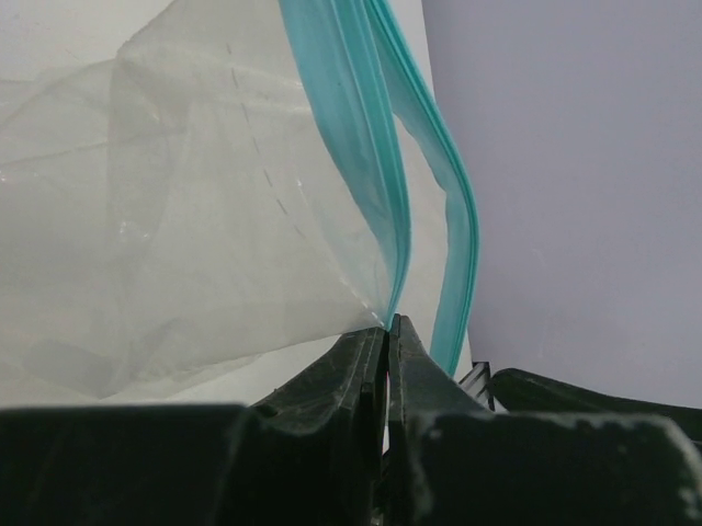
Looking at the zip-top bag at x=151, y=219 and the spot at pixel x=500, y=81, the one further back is the spot at pixel x=500, y=81.
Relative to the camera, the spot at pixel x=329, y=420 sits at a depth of 6.4 cm.
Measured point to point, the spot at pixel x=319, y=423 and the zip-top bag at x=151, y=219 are 33.6 cm apart.
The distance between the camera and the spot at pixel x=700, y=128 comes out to 57.5 cm.
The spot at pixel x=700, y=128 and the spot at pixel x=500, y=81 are 28.3 cm apart.
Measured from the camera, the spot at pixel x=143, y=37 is 36.5 cm away.
